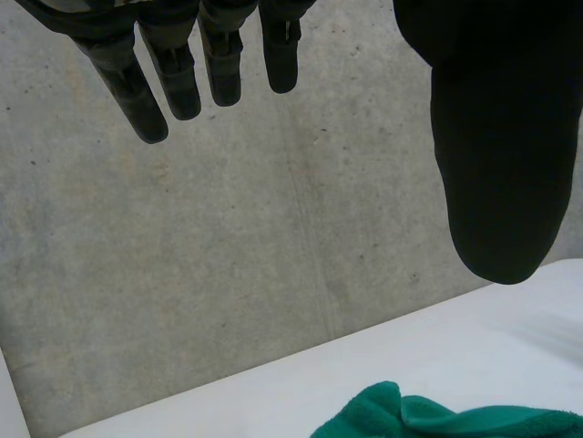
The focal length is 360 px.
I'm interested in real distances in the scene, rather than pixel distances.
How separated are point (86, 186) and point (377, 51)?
62.3cm

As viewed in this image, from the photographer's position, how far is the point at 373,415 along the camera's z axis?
14.92 inches

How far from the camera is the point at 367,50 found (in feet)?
2.403

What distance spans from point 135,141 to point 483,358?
0.686 metres

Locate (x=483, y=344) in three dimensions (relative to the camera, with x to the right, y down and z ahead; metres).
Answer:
(0.320, 0.205, 0.594)

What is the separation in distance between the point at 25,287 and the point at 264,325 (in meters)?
0.425

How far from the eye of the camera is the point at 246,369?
70.5 cm

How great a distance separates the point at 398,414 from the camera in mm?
375

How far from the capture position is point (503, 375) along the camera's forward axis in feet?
1.664

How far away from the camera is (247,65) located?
0.675 m

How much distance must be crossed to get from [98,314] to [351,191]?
531 mm

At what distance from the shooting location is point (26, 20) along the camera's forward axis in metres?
0.586

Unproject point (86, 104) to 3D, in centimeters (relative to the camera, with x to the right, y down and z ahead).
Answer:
(-35.6, -20.3, 61.4)

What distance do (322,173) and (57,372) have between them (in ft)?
1.979

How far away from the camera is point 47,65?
23.49 inches

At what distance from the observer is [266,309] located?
27.97 inches

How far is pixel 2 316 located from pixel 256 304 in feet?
1.417

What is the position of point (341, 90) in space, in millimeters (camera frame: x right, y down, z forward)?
(99, -266, 724)
